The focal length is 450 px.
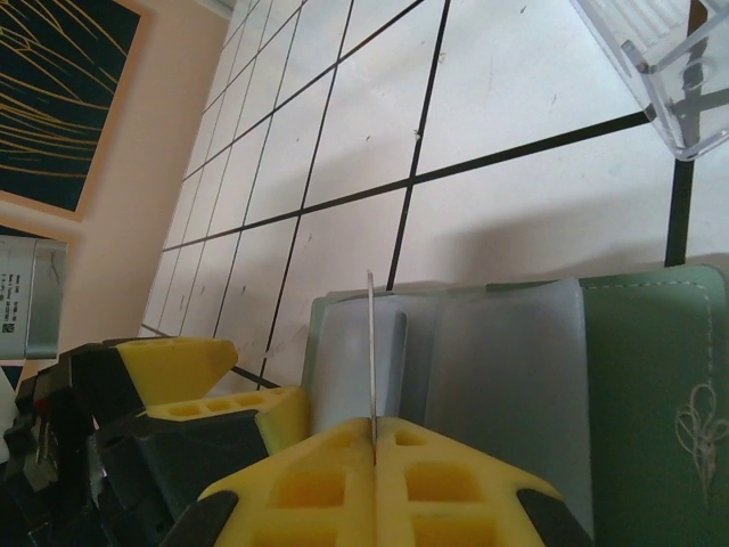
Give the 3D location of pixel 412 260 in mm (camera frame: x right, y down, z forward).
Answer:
(19, -7, 171)

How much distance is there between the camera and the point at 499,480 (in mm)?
65

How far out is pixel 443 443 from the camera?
0.253 ft

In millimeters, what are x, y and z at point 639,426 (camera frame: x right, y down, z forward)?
(58, 31, 93)

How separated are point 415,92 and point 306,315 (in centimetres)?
11.7

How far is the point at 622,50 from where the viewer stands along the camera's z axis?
12.1cm

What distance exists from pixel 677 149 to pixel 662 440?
0.214ft

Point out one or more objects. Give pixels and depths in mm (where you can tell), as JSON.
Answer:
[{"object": "card holder", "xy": [649, 376], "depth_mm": 94}, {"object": "thin credit card", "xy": [371, 342]}]

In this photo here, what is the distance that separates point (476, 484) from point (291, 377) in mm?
168

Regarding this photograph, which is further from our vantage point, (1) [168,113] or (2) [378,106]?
(1) [168,113]

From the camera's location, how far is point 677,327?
93mm

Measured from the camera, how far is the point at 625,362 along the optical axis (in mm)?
99

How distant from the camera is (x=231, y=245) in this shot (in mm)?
359

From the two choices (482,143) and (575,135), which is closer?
(575,135)

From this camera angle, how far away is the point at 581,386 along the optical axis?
86mm

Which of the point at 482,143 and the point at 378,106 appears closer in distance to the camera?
the point at 482,143

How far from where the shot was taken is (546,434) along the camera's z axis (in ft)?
0.297

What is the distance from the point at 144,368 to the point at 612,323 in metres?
0.226
